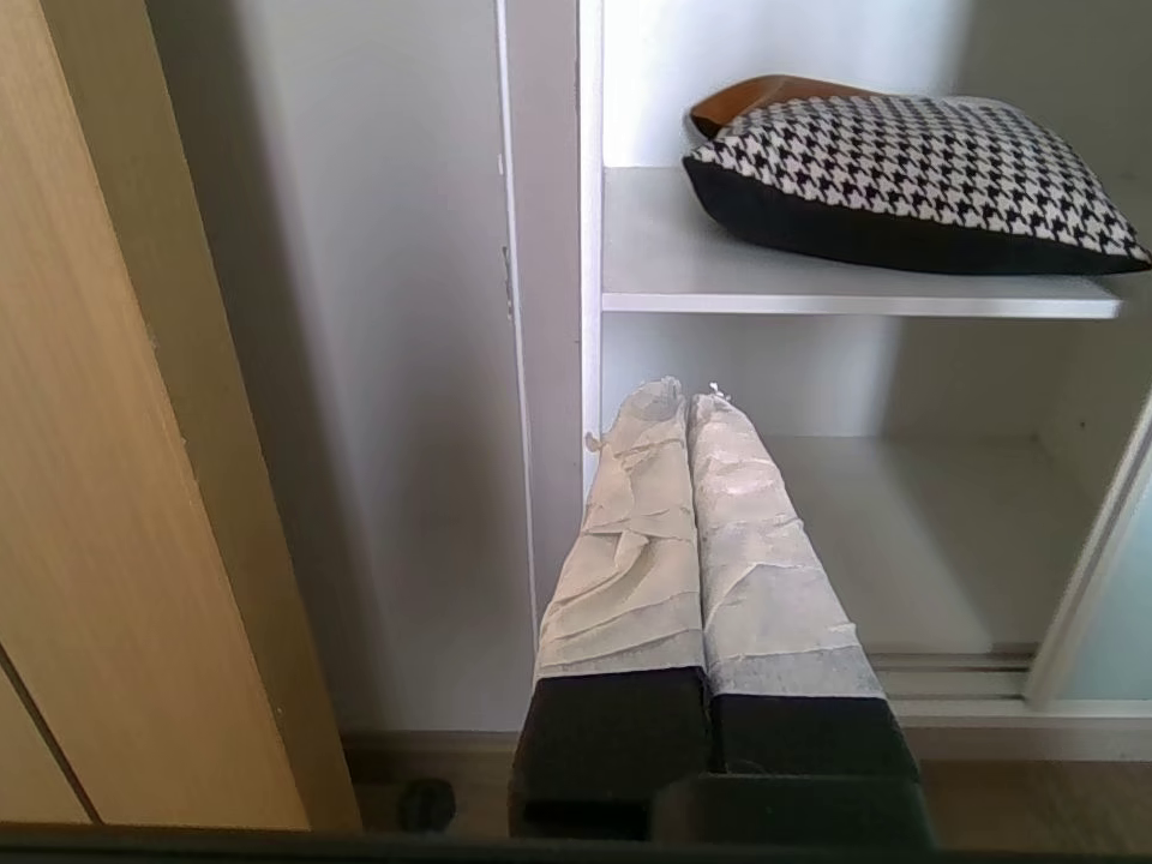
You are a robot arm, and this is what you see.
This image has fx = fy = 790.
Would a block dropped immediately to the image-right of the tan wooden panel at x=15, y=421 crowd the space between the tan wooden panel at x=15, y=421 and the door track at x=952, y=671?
Yes

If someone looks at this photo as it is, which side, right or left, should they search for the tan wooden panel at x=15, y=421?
Left

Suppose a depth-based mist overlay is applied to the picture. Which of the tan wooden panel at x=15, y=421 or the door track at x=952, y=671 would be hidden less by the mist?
The tan wooden panel

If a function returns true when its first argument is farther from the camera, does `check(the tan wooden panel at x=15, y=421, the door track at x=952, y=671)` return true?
No

